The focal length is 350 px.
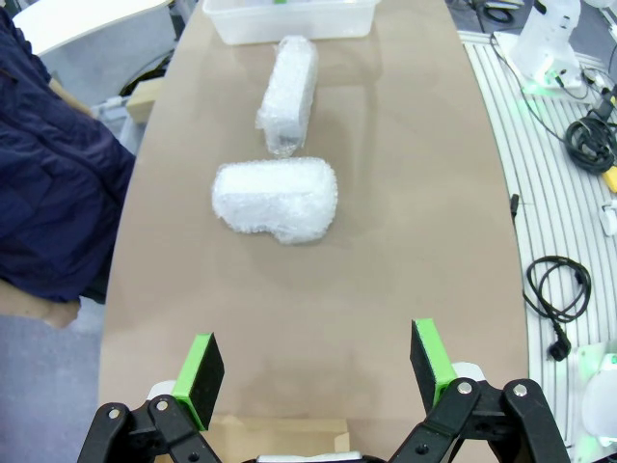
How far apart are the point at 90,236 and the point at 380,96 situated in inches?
23.97

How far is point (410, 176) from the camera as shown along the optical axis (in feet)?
1.609

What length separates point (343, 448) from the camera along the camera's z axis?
11.66 inches

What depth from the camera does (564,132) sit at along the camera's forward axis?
65.7 cm

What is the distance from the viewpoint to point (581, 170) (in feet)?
2.046

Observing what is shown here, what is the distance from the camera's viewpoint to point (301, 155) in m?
0.516

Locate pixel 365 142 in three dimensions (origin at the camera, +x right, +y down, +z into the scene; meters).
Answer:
(0.081, -0.143, 0.515)

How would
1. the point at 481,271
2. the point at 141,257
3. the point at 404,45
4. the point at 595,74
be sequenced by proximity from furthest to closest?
the point at 595,74, the point at 404,45, the point at 141,257, the point at 481,271

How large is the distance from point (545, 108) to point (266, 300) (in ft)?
2.537

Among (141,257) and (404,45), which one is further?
(404,45)

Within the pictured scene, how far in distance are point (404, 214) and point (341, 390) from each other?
246 mm

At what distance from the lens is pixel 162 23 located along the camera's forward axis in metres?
2.038

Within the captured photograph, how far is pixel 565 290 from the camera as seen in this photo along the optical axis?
0.536m

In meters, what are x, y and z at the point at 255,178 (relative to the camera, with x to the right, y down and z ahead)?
(-0.067, -0.069, 0.411)

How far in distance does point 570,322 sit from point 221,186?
0.638 m

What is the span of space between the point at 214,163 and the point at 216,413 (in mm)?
362

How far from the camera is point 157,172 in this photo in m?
0.527

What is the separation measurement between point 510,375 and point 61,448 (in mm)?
1926

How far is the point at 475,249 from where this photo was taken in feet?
1.460

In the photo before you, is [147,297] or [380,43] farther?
[380,43]

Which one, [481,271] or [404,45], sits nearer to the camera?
[481,271]

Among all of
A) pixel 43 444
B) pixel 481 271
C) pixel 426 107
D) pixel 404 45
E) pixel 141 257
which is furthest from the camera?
pixel 43 444

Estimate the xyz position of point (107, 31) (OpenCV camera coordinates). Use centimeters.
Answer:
(-162.2, -162.8, 210.4)
